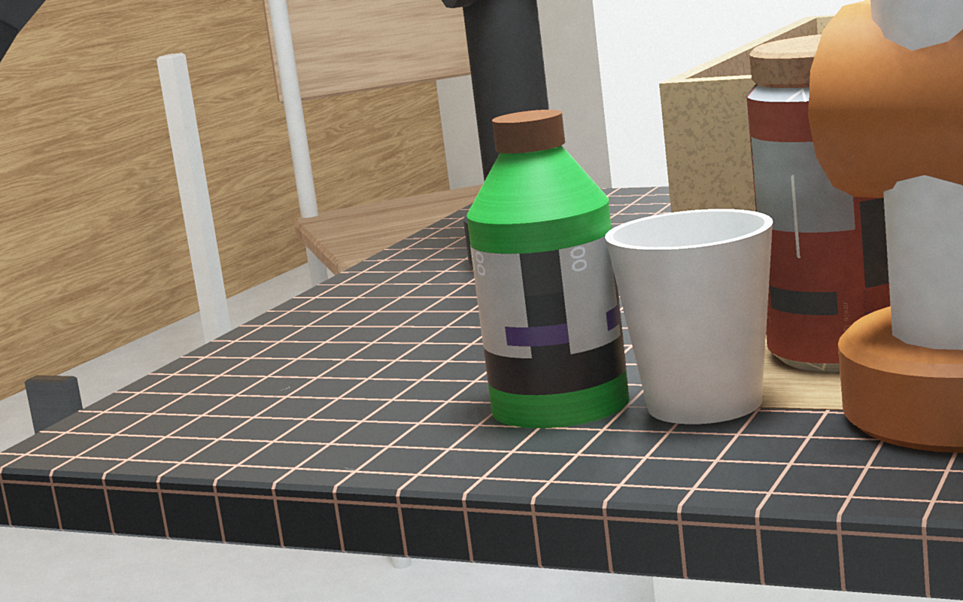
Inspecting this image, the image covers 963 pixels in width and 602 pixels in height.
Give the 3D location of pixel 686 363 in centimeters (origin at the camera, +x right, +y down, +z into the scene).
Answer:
(8.4, 2.6, 66.6)

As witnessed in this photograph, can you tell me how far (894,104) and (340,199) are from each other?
4017mm

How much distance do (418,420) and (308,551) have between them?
1.780 meters

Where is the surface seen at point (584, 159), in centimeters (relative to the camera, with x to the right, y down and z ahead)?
(30.5, -41.9, 483.3)

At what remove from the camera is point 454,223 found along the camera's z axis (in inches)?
44.94

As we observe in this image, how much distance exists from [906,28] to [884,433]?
15.3 cm

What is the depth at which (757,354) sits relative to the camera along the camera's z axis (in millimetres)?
675

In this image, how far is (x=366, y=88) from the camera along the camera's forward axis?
2.594 meters

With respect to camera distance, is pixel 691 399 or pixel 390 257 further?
pixel 390 257

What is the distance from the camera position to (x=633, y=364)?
0.769 m

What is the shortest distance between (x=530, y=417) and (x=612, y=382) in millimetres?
38

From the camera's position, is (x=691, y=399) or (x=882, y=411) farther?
(x=691, y=399)

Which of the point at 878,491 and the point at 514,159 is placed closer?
the point at 878,491

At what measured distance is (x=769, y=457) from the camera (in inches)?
24.84

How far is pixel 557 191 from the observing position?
2.223 feet

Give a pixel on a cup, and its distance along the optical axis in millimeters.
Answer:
(696,309), 656 millimeters

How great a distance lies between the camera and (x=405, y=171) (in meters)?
4.860

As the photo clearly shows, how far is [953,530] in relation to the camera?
0.551 metres
